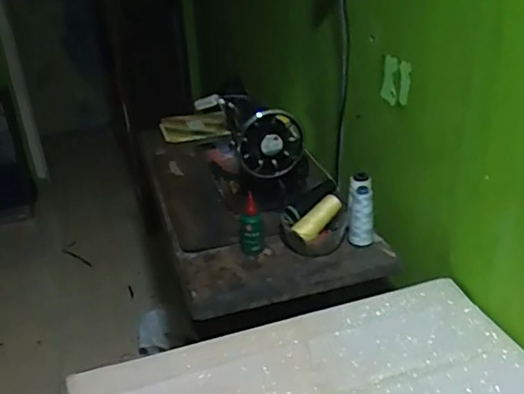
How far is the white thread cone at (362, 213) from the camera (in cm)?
101.3
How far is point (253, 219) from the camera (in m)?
0.98
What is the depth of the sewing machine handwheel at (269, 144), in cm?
104.1
